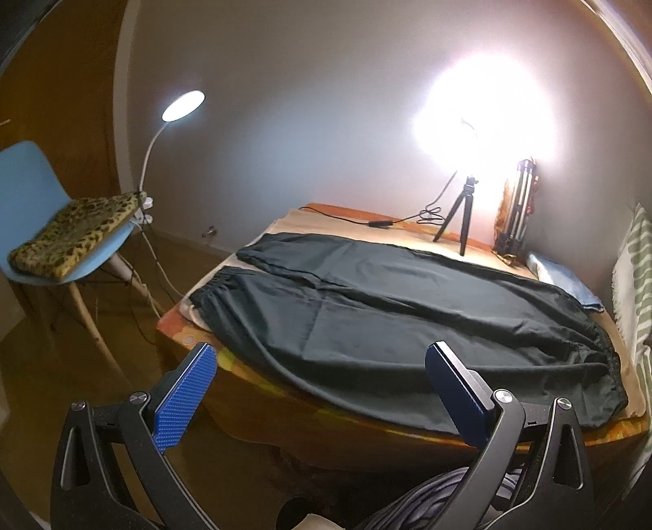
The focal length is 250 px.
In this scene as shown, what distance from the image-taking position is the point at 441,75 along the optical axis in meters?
0.448

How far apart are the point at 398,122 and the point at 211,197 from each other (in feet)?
2.590

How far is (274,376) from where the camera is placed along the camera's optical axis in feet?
0.858

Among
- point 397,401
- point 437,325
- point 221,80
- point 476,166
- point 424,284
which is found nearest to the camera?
point 397,401

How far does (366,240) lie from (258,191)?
1.622 ft

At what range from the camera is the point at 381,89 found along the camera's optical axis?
0.534 metres

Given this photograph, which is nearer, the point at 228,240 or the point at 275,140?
the point at 275,140

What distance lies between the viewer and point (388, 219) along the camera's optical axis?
2.277 ft

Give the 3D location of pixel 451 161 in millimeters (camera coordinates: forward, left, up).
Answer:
(567, -357, 293)

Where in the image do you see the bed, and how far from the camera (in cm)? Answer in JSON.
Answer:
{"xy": [285, 402], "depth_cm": 25.0}

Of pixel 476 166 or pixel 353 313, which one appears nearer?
pixel 353 313

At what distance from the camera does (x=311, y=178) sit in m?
0.761

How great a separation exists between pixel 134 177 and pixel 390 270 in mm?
1489

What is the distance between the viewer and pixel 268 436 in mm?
350

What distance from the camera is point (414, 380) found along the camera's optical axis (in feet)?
0.821

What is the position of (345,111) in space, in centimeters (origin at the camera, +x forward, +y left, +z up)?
(60.8, -7.1, 45.0)

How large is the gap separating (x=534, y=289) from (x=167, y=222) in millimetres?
1553

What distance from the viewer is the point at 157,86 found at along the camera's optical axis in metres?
0.737

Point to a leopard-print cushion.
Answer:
(78, 232)
